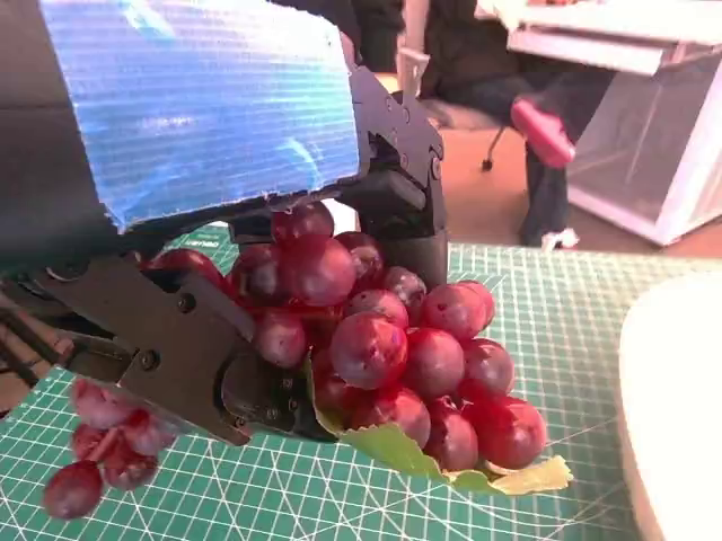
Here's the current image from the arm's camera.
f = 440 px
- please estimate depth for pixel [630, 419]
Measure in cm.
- approx. 18.6 cm
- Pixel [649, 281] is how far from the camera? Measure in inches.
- approx. 13.0 in
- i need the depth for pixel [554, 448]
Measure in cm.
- approx. 22.5 cm
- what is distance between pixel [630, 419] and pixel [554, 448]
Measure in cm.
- approx. 4.9 cm
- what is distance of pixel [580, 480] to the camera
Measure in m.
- approx. 0.211 m
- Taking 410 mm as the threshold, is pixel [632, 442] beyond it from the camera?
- nope
